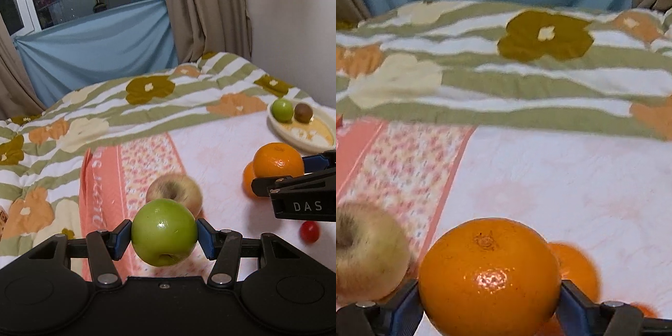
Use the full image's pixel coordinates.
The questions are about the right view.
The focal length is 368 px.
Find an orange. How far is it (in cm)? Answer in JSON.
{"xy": [489, 284], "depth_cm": 11.5}
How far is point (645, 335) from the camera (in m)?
0.087
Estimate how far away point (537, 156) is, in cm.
35.4
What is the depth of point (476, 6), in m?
1.055
